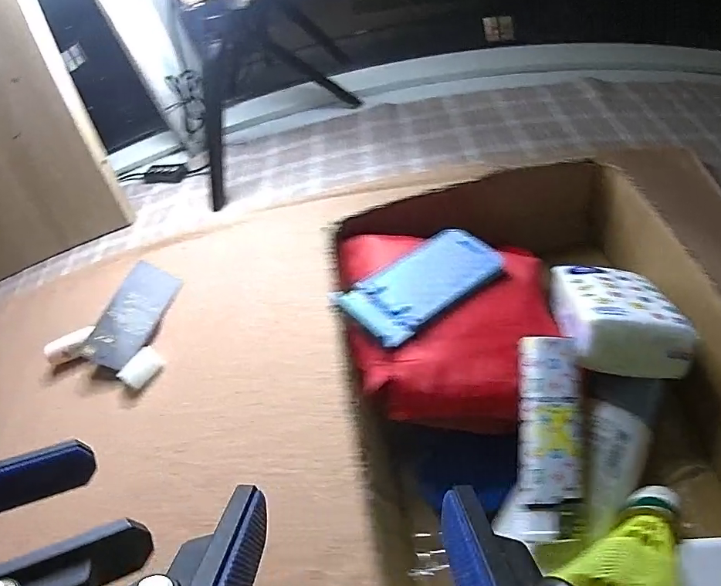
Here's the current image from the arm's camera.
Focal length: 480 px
Say whether point (x=372, y=228) is located less than 17cm from the camera that shot this. Format: JSON
Answer: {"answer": false}
What is the distance between the camera and point (x=218, y=557) in cm? Format: JSON
Answer: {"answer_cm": 7.8}
Is point (x=277, y=16) further away from the camera than point (x=654, y=128)? Format: JSON
Answer: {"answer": true}
Please tell me the depth of point (x=205, y=270) as seen from the camera. (in cm) Format: JSON
Answer: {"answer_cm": 37.0}
How far off is point (x=521, y=148) from whoever took this picture in cm? Format: JSON
Answer: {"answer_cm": 38.1}
what is distance of point (x=137, y=369) to the camera
(in cm) Format: JSON
Answer: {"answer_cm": 30.4}
